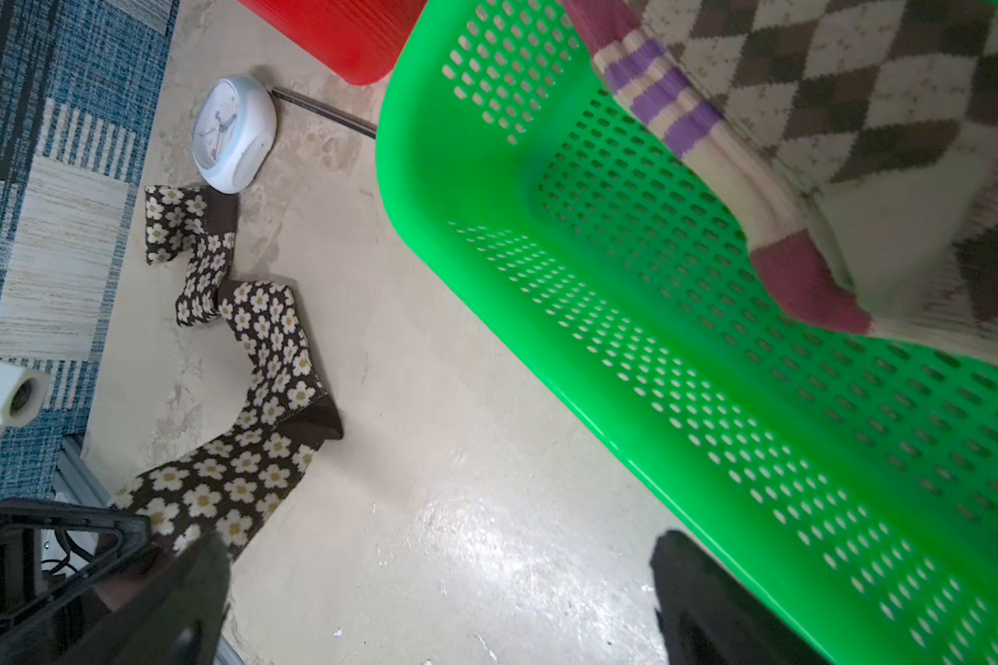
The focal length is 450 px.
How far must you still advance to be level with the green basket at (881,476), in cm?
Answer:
7.5 cm.
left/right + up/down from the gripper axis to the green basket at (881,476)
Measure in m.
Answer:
Right: 0.178 m / down: 0.052 m.
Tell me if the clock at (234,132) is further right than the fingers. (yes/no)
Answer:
No.
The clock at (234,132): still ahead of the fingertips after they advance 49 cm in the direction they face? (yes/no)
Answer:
No.
